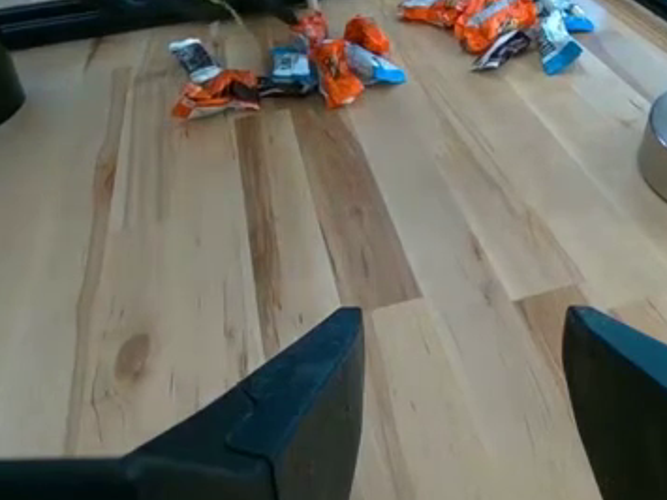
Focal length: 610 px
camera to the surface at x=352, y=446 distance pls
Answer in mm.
Approx. 95 millimetres
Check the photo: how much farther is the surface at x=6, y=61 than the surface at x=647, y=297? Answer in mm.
Approx. 236 millimetres
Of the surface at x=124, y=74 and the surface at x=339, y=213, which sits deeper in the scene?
The surface at x=124, y=74
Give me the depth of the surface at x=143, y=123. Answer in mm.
Approx. 511 millimetres
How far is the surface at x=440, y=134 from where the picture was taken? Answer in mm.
Approx. 443 millimetres
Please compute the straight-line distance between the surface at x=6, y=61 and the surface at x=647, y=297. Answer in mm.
Approx. 531 millimetres
